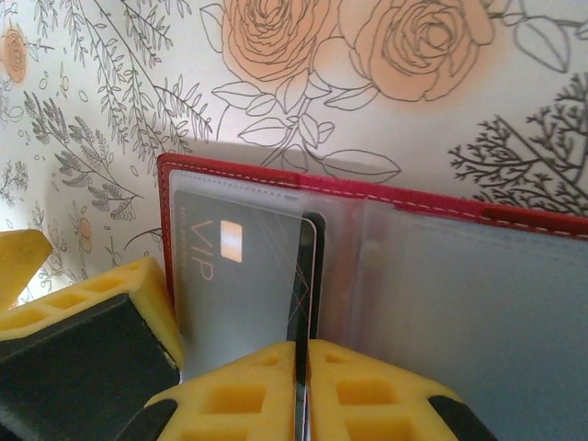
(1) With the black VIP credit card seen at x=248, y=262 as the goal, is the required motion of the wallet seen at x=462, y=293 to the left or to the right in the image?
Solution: Left
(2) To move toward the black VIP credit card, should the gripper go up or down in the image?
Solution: Up
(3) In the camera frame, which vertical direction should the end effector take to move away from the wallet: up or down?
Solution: Down
